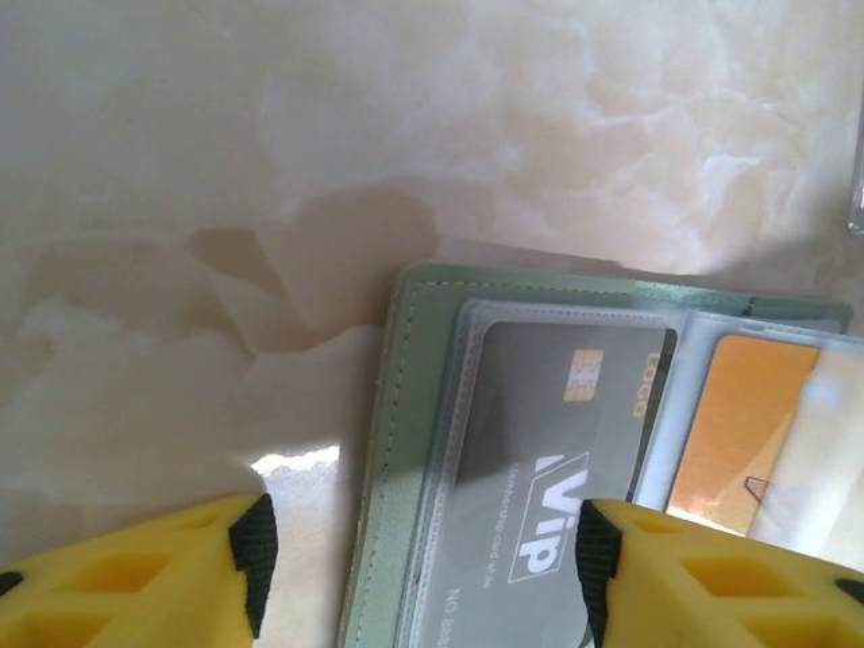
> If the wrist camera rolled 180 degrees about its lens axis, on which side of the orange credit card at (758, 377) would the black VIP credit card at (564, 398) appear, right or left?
Right.
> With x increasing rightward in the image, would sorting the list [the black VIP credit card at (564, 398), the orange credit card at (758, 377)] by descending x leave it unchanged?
No.
